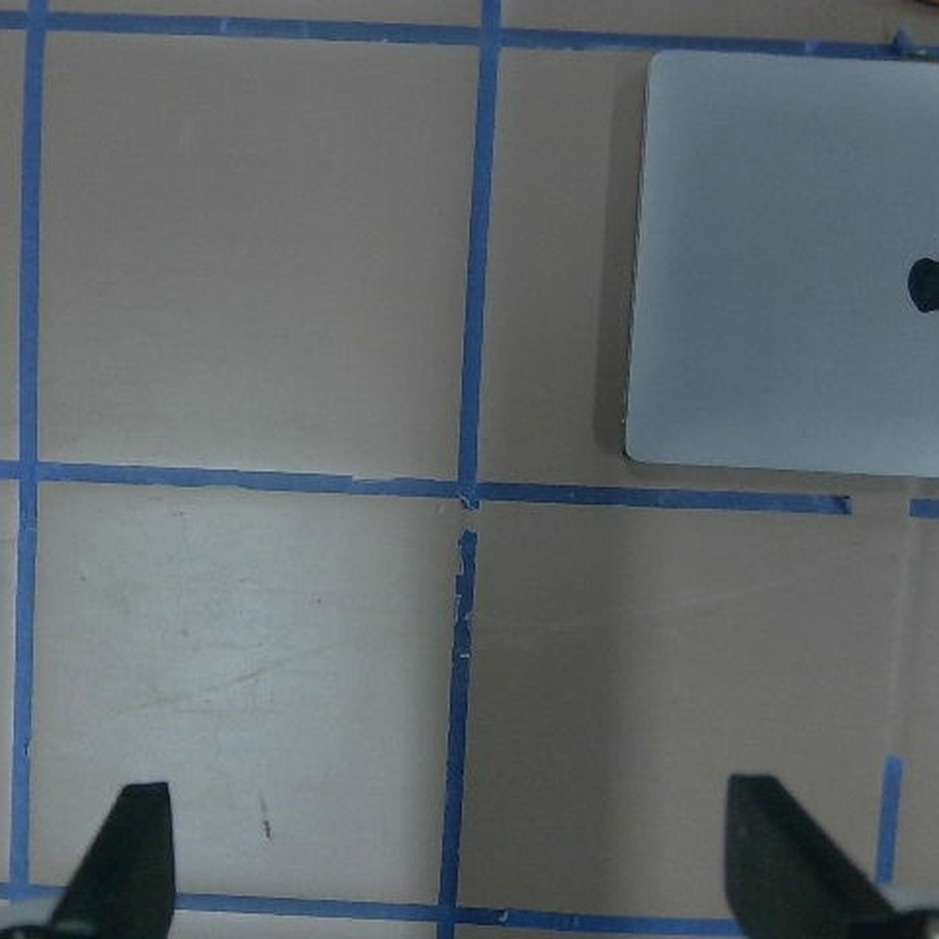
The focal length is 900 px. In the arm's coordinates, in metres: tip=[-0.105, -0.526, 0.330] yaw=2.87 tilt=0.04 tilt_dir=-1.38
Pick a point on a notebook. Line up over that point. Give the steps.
Notebook: at (812, 282)
Going straight down, the gripper lands at: (408, 538)
Gap right in the picture ~ 0.210 m
Gap up in the picture ~ 0.134 m
Picture right, in the arm's axes = (cos(yaw), sin(yaw)) = (cos(2.87), sin(2.87)) = (-0.963, 0.268)
Picture up, in the arm's axes = (-sin(yaw), cos(yaw)) = (-0.268, -0.963)
Move = gap right * picture right + gap up * picture up = 0.210 * (-0.963, 0.268) + 0.134 * (-0.268, -0.963) = (-0.238, -0.073) m
Target = tip + move = (-0.105, -0.526) + (-0.238, -0.073) = (-0.343, -0.599) m
Distance to move = sqrt((-0.238)**2 + (-0.073)**2) = 0.249 m
Lined up already (within 0.02 m)? 0.249 >= 0.02, so no
